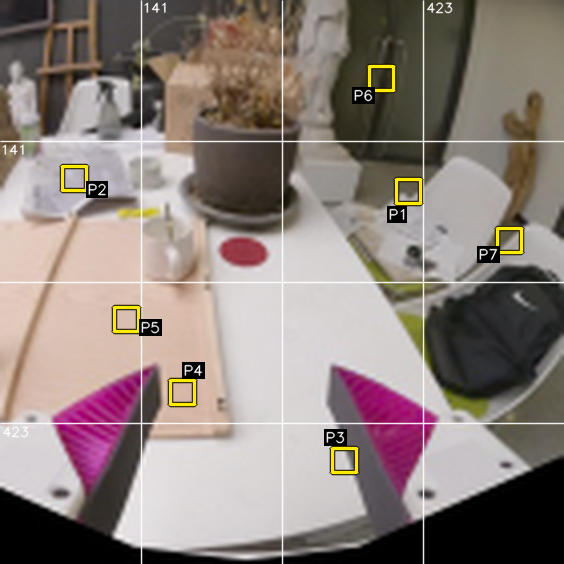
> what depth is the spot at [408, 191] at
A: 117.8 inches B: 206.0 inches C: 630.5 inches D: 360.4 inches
A
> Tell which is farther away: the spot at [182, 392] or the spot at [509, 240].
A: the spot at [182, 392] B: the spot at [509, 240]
B
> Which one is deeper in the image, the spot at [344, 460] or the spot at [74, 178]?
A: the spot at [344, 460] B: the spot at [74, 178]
B
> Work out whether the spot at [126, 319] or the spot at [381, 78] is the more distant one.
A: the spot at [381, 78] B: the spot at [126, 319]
A
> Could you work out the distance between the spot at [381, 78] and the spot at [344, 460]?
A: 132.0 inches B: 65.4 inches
A
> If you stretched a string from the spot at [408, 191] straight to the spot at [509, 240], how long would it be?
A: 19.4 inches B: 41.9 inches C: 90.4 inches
B
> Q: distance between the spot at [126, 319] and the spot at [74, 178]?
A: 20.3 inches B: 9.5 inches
A
